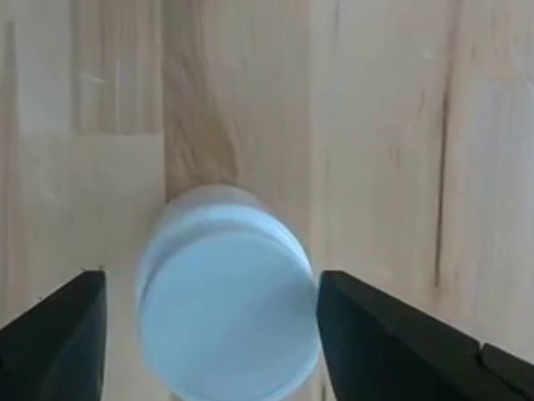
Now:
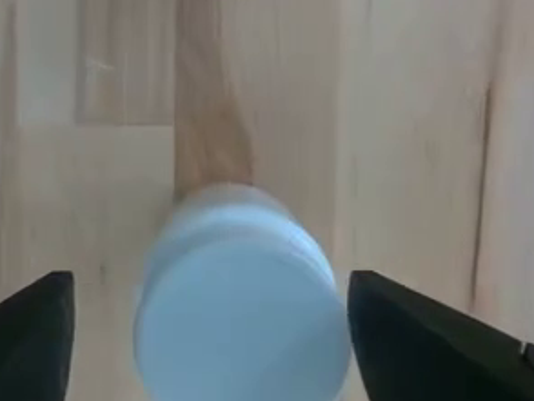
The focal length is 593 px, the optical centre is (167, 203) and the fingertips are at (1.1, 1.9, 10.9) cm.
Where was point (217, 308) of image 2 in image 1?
[210, 295]
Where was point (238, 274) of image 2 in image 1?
[228, 265]
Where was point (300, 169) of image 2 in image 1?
[279, 171]
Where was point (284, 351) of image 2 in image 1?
[267, 329]
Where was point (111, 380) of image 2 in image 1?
[113, 365]
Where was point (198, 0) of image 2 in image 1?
[183, 19]
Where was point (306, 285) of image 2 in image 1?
[285, 274]
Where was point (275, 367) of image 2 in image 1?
[260, 343]
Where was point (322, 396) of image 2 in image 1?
[299, 366]
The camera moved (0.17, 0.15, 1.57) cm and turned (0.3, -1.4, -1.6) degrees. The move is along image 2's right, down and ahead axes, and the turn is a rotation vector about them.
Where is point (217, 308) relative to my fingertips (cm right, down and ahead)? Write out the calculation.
Match in image 1: (210, 295)
Lens distortion: small
Without the rotation = (210, 295) rotated by (-0.3, 1.4, 1.6) degrees = (222, 300)
Shift in y = 300 - 308 = -8 px, too small to triangulate
Depth by eye ≈ 10.1 cm
Right of the camera = (x - centre x) * depth / focal length = (217 - 167) * 10.1 / 593 = 0.9 cm
Down from the camera = (y - centre y) * depth / focal length = (308 - 203) * 10.1 / 593 = 1.8 cm
Offset = (right, down, depth) - fingertips = (0.9, 1.8, 10.1) - (1.1, 1.9, 10.9) = (-0.2, -0.1, -0.8) cm
If I closed now, would that point be between the fingertips? yes
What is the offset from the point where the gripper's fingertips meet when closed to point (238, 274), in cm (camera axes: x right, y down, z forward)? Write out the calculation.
Match in image 1: (228, 265)
Lens distortion: small
Without the rotation = (228, 265) rotated by (-0.3, 1.4, 1.6) degrees = (241, 270)
Shift in y = 270 - 274 = -4 px, too small to triangulate
Depth by eye ≈ 10.1 cm
Right of the camera = (x - centre x) * depth / focal length = (238 - 167) * 10.1 / 593 = 1.2 cm
Down from the camera = (y - centre y) * depth / focal length = (274 - 203) * 10.1 / 593 = 1.2 cm
Offset = (right, down, depth) - fingertips = (1.2, 1.2, 10.1) - (1.1, 1.9, 10.9) = (0.1, -0.7, -0.8) cm
If I closed now, would that point be between the fingertips? yes
